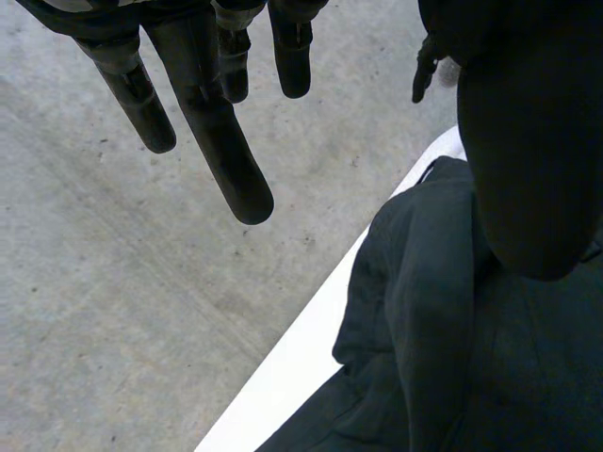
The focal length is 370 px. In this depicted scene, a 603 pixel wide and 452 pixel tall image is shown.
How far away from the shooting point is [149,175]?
590 millimetres

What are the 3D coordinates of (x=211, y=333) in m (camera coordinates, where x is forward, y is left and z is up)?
(0.583, 0.143, -0.165)

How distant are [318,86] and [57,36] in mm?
462

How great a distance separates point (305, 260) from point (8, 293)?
44.0 cm

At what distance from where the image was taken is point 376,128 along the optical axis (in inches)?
32.27

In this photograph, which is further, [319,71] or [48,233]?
[319,71]

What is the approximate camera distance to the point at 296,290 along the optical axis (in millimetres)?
659

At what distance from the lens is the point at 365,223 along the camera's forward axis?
75.2cm

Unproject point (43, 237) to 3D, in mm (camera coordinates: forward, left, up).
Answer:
(512, 361, -12)

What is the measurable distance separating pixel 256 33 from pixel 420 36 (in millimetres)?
470

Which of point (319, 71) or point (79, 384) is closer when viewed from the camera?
point (79, 384)

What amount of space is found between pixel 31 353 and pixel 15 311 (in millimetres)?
59

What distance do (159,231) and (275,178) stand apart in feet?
0.742

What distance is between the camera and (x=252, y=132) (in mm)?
684

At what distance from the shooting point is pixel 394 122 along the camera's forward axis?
846 millimetres

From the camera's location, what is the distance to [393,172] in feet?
2.670

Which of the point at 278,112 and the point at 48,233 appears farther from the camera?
the point at 278,112

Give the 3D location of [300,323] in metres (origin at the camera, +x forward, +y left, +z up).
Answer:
(0.621, 0.004, -0.158)

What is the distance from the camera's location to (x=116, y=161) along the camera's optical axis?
57.3 centimetres

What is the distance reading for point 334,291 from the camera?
0.612m

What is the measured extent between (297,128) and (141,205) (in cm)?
32.8
